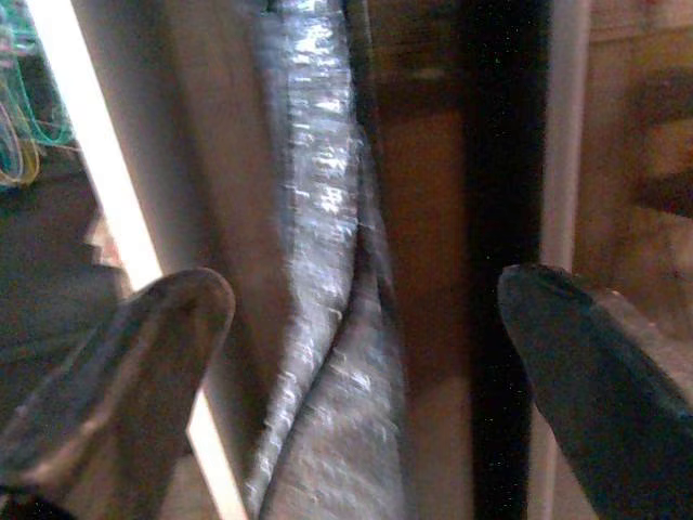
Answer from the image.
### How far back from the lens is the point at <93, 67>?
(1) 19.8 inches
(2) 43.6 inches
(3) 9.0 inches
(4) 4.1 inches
(3) 9.0 inches

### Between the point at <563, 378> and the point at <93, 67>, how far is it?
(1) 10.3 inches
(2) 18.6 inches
(1) 10.3 inches

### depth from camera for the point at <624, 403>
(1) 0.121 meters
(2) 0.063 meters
(2) 0.063 meters

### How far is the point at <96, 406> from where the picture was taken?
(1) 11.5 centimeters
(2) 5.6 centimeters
(2) 5.6 centimeters

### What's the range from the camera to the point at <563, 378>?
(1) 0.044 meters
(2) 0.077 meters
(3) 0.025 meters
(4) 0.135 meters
(2) 0.077 meters

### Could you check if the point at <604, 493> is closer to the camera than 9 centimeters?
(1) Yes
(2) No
(1) Yes

